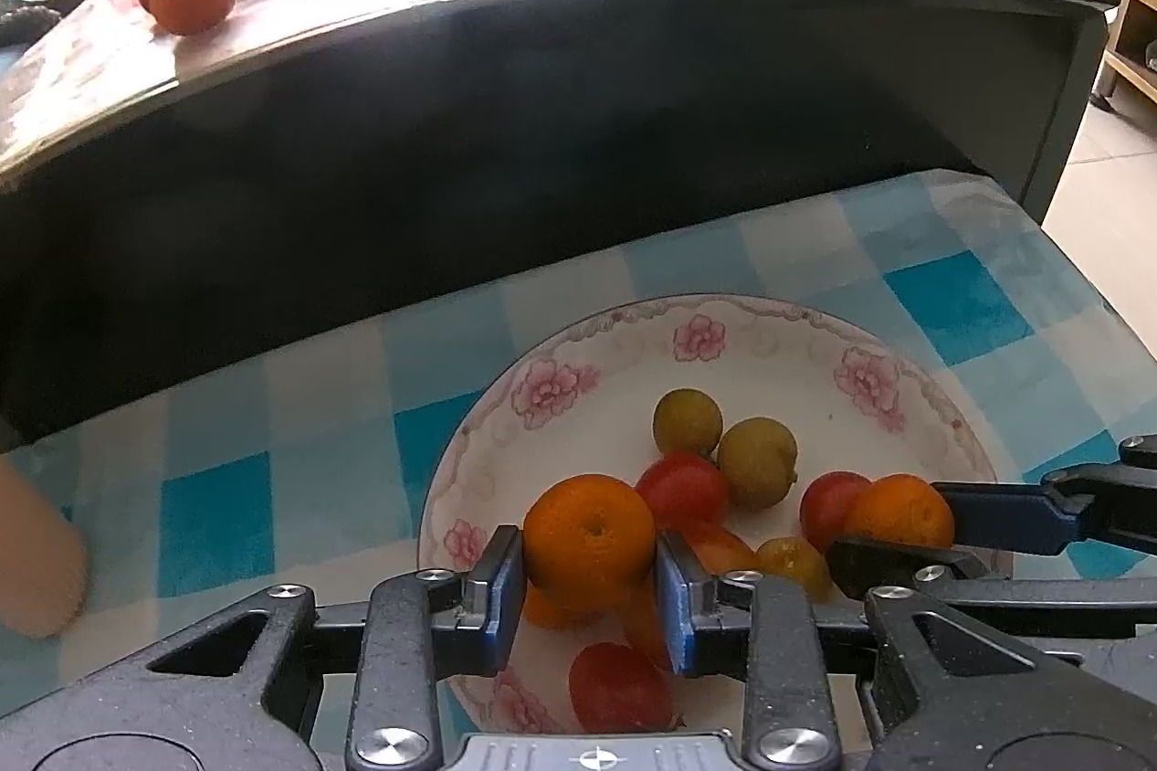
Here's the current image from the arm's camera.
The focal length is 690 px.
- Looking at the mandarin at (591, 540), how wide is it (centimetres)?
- That'd be about 3.0 cm.
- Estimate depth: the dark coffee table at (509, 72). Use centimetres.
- Close to 21.9 cm.
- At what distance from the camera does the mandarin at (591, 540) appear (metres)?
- Depth: 0.143 m.
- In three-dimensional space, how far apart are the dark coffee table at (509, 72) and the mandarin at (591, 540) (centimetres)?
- Roughly 16.4 cm in a straight line.
